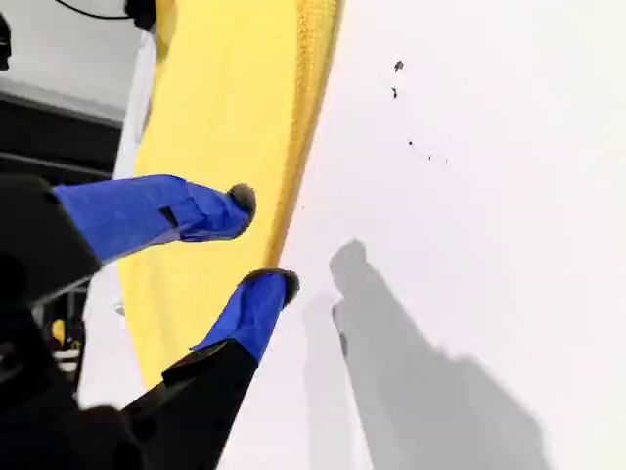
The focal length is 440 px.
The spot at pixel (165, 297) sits 306mm from the camera.
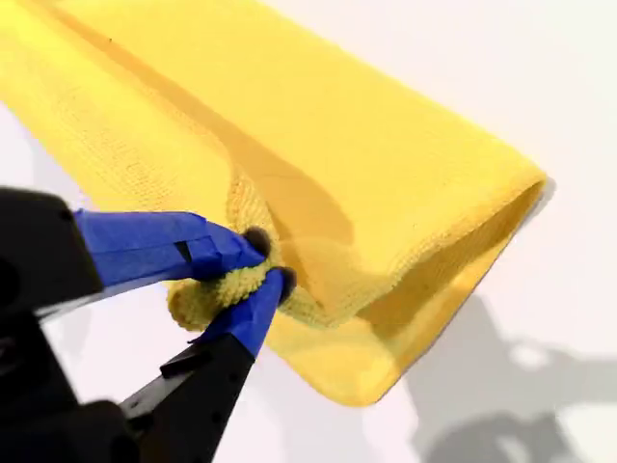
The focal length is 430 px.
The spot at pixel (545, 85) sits 150mm from the camera.
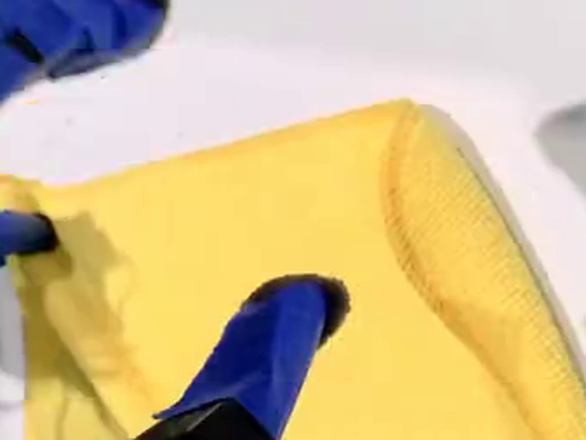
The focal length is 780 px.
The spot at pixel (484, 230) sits 206mm from the camera.
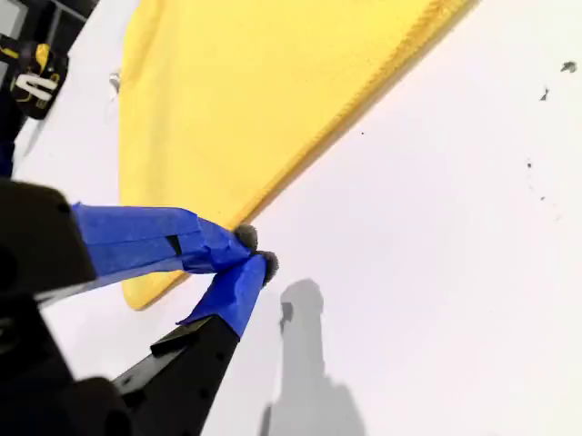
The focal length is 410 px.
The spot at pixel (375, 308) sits 127mm from the camera.
